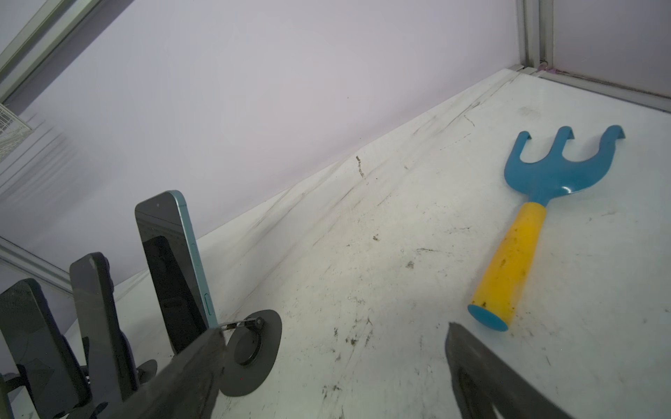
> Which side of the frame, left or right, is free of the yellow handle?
left
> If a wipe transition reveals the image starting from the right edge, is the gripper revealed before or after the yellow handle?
after
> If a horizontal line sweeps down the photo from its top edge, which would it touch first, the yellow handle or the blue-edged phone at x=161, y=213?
the blue-edged phone
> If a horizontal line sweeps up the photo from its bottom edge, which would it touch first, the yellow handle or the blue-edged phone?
the yellow handle
